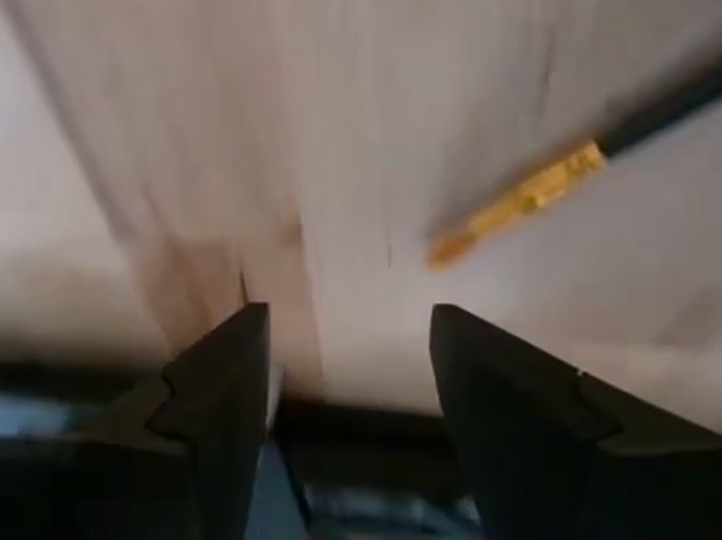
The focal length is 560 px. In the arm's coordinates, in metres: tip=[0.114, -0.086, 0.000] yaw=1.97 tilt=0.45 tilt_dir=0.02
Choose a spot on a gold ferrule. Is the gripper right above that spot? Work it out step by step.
Gold ferrule: pixel (525, 194)
Where the gripper would land: (364, 259)
Gap right in the image ≈ 0.029 m
Gap up in the image ≈ 0.022 m
Image right, in the arm's axes = (cos(yaw), sin(yaw)) = (cos(1.97), sin(1.97)) = (-0.389, 0.921)
Image up, in the arm's axes = (-sin(yaw), cos(yaw)) = (-0.921, -0.389)
Move = gap right * image right + gap up * image up = 0.029 * (-0.389, 0.921) + 0.022 * (-0.921, -0.389) = (-0.032, 0.018) m
Target = tip + move = (0.114, -0.086) + (-0.032, 0.018) = (0.082, -0.068) m
Distance to move = sqrt((-0.032)^2 + 0.018^2) = 0.037 m
Lined up (within 0.02 m)? 0.037 >= 0.02, so no
